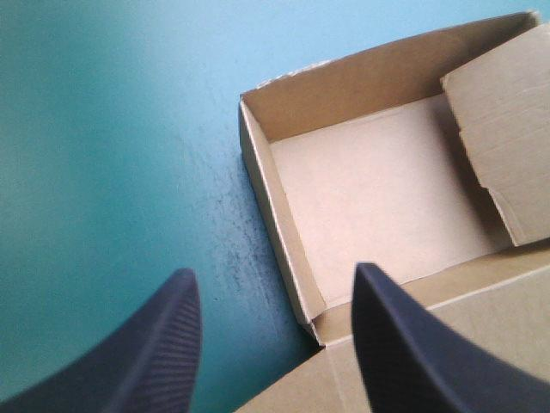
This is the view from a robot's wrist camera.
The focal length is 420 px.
Is the gripper currently to the right of the box at (363, 174), so that it must move left? True or false?
false
How much further along its pointing direction must the tool tip go to reach the level of the box at (363, 174), in mm?
319 mm
